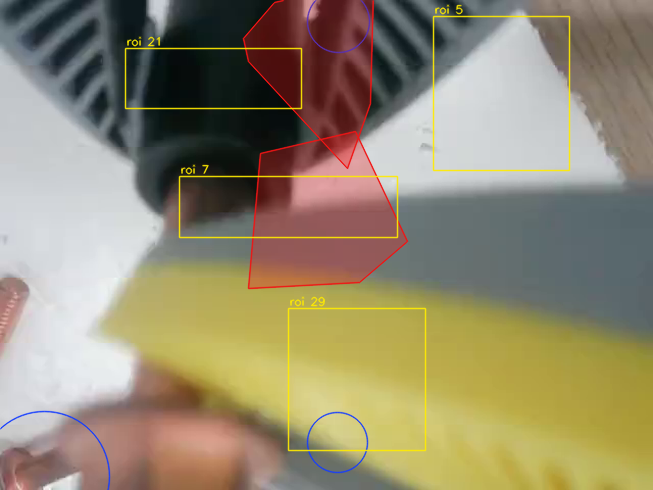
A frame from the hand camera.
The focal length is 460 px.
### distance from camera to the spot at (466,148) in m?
0.319 meters.

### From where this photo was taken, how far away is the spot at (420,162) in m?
0.318 meters.

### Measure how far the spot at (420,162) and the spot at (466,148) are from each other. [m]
0.033 meters.

